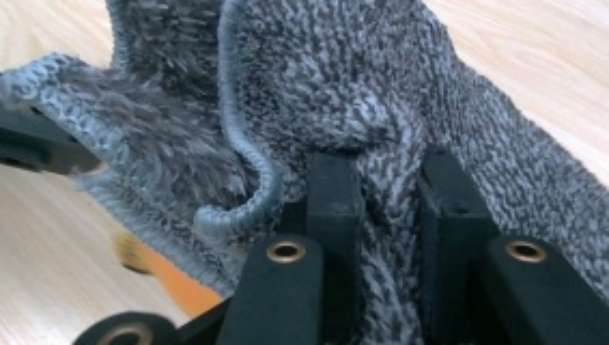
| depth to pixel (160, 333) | 6 cm. |
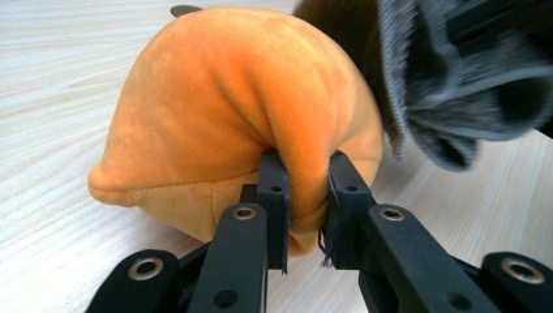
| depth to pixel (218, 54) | 8 cm. |
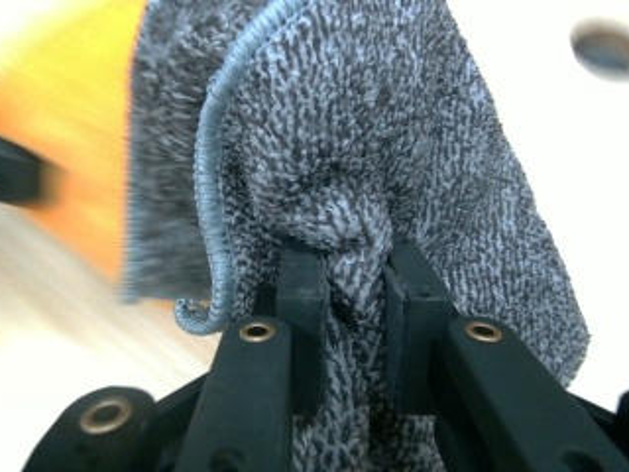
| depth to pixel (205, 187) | 9 cm. |
